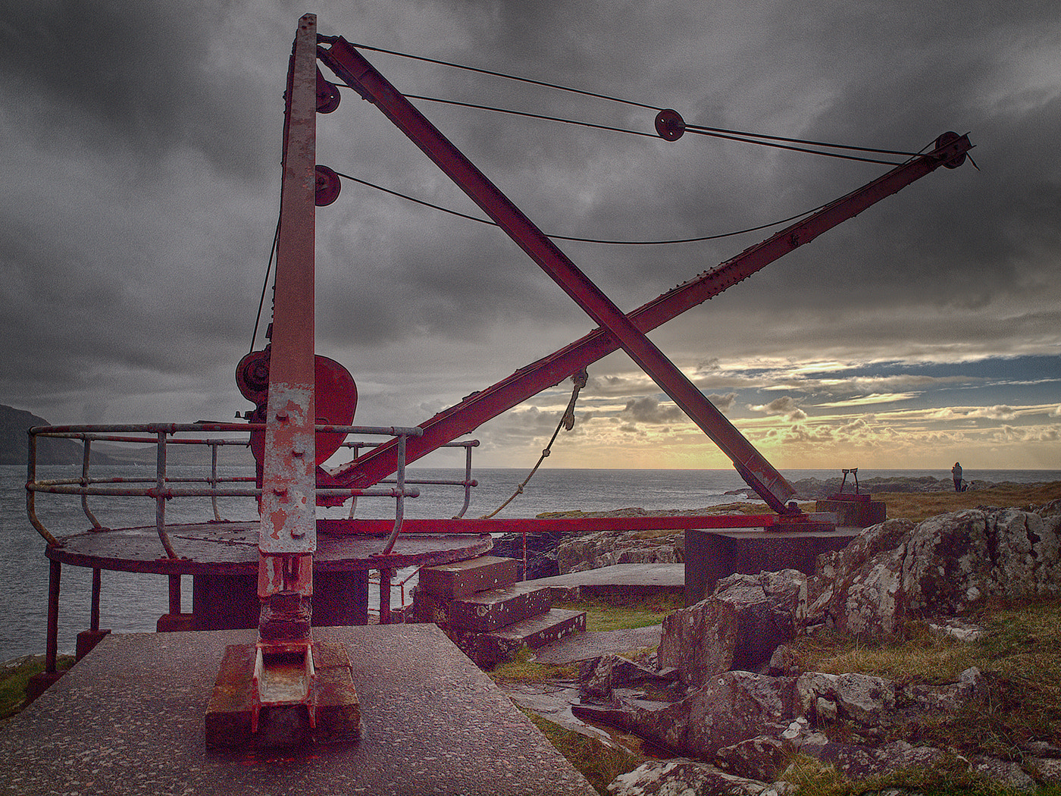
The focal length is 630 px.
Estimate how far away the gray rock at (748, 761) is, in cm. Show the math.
Edges: (717, 750), (786, 766)
Actual size ≈ 33.8 cm
Size in pixels = √((786 − 717)² + (766 − 750)²) = 71 px
Depth = focal length × actual size / size in pixels = 630 × 33.8 / 71 = 299.9 cm
